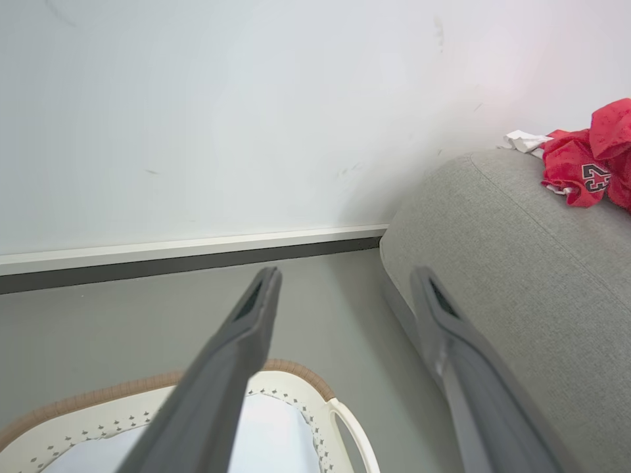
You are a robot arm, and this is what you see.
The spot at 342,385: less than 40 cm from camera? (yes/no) no
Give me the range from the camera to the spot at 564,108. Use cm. 66.8 cm
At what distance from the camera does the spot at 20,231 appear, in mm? 409 mm
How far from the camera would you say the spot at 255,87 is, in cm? 40.0 cm
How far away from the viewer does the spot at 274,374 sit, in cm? 33.9 cm
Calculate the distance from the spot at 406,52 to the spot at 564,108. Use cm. 48.2 cm
